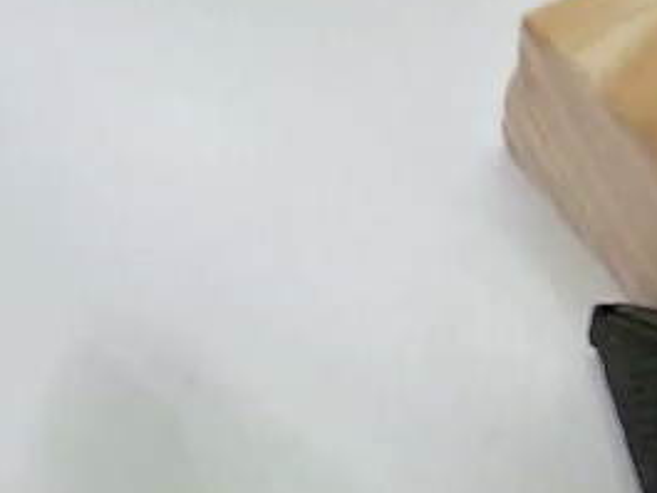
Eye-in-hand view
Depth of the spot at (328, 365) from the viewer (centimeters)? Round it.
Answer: 12 centimeters.
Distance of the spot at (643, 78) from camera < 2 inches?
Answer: No.
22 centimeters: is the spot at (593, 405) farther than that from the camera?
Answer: No.
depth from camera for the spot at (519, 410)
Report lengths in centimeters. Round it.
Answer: 11 centimeters.
